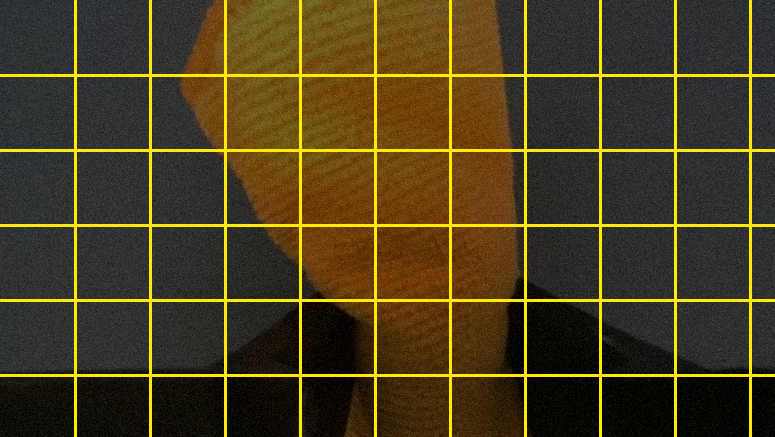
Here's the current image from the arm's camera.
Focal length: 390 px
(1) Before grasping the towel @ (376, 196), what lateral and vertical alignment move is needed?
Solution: left by 1.2 centimetres, then up by 3.7 centimetres
